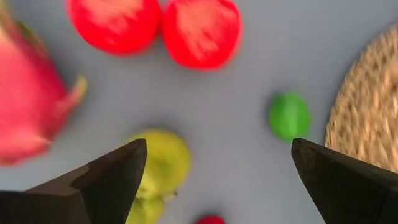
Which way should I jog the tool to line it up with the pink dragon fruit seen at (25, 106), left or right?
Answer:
Left for the pink dragon fruit seen at (25, 106).
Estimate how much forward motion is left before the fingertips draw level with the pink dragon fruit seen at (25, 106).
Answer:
I'd say 2.2 inches.
